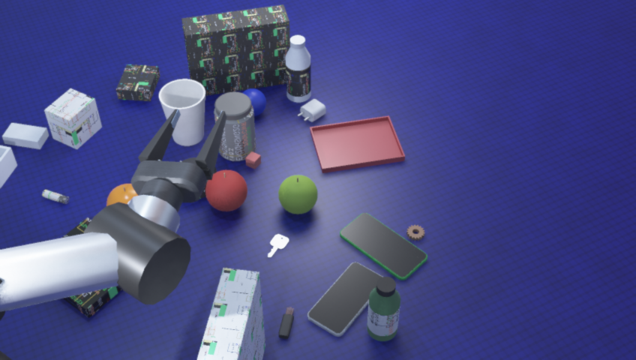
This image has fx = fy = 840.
> What's the range from the camera to the cup near x=190, y=115? Answer in a sentence.
The z-distance from the camera to the cup near x=190, y=115 is 163cm.
> If I'm looking through this camera, how far away is pixel x=95, y=283? Tell me briefly.
Pixel x=95, y=283 is at a depth of 107cm.
> distance camera pixel x=222, y=206
Tell me briefly.
From the lens, pixel x=222, y=206 is about 153cm away.
> Tell which is farther away: the phone near x=344, y=299 or the box near x=138, y=82. Answer in a sentence.
Comparing how far the phone near x=344, y=299 and the box near x=138, y=82 are from the camera, the farther is the box.
> Work out how far the plug near x=286, y=323 is from the camera's viewpoint. Answer in a sentence.
The plug near x=286, y=323 has a depth from the camera of 138cm.
> Compared to pixel x=70, y=243, how much farther from the lens is pixel x=469, y=317? Tell me briefly.
The front-to-back separation from pixel x=70, y=243 back to pixel x=469, y=317 is 34cm.
> depth of pixel x=508, y=241
Tell me briefly.
The depth of pixel x=508, y=241 is 152cm.
> Looking at this photo, what's the depth of pixel x=310, y=274? Tell me briefly.
The depth at pixel x=310, y=274 is 147cm.
